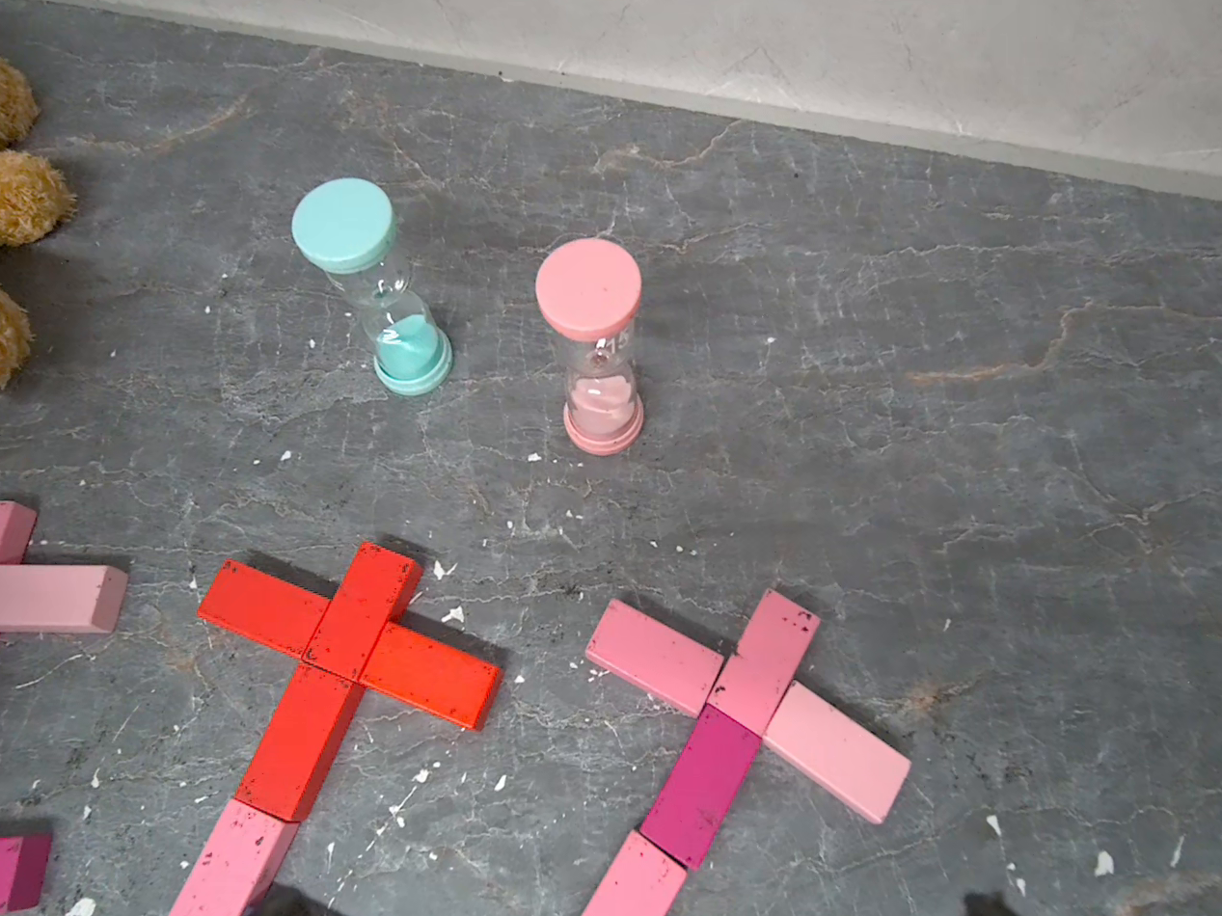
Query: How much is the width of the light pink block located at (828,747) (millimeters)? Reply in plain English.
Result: It measures about 30 mm.
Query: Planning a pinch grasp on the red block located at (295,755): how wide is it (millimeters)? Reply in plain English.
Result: About 33 mm, judging by the image.
